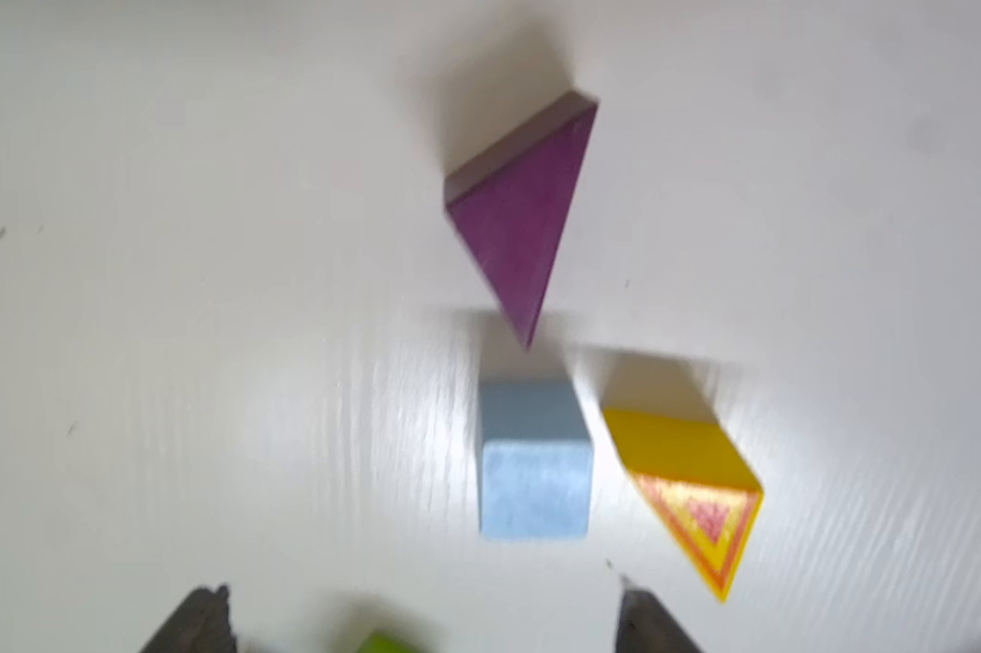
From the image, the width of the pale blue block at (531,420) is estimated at 3 cm.
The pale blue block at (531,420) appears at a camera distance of 17 cm.
